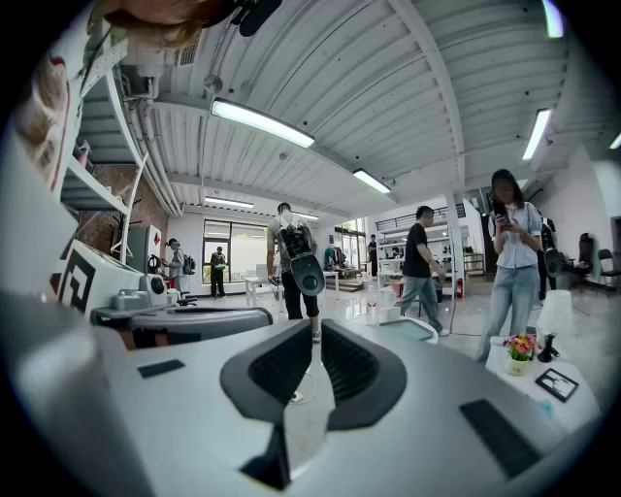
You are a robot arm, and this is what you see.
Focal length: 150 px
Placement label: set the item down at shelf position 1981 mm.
Prompt: For this image, determine the depth of the spot at x=408, y=329. I need it in centimeters. Number only.
Response: 63

Prompt: Where along the depth axis is the surface at x=207, y=246, counting from the camera? I need it in centimeters. Number only.
Response: 426

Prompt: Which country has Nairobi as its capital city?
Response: Nairobi is the capital city of Kenya.

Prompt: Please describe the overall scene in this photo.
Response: The photo shows a wide, fisheye view of a bright indoor workspace with a white ribbed ceiling and long ceiling lights. Several people are standing or walking about the room, some of them wearing equipment on their backs. Shelves stand on the left, and a small white table with flowers is on the right.

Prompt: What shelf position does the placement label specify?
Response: The placement label specifies a shelf position of 1981 mm.

Prompt: Roughly how much farther back than the surface at x=258, y=280 is the surface at x=314, y=178? I need it in centimeters. Number only.
Response: 75

Prompt: From where this photo was taken, how far away is the surface at x=385, y=176? I need it in centimeters. Number only.
Response: 295

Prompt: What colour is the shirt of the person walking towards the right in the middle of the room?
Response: Black

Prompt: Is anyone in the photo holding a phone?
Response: Yes, a person on the right is holding a phone.

